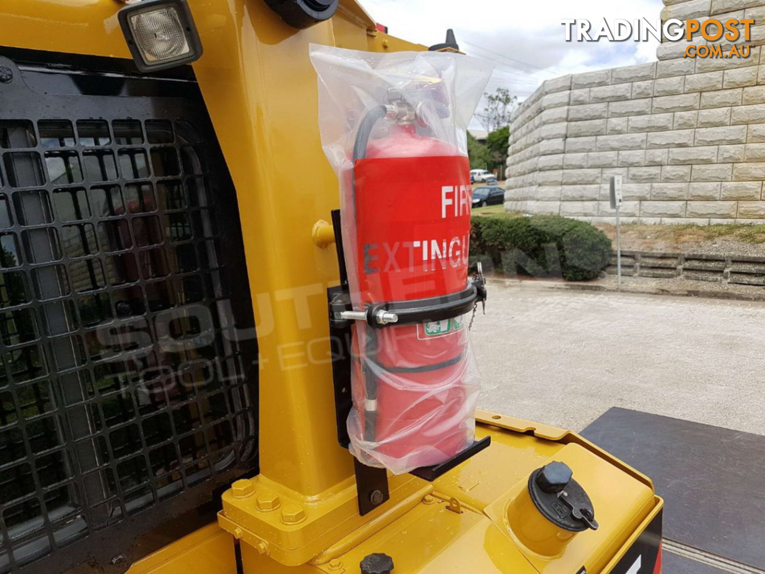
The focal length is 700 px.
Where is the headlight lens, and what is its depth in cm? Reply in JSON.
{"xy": [159, 34], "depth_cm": 95.2}
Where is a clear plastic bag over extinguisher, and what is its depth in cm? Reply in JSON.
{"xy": [405, 245], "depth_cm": 99.0}
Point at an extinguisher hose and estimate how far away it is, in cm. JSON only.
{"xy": [369, 333], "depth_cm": 104.4}
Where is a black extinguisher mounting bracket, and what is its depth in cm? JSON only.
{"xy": [428, 307], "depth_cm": 100.9}
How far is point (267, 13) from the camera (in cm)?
103.1
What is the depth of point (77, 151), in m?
0.97
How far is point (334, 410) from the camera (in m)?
1.18
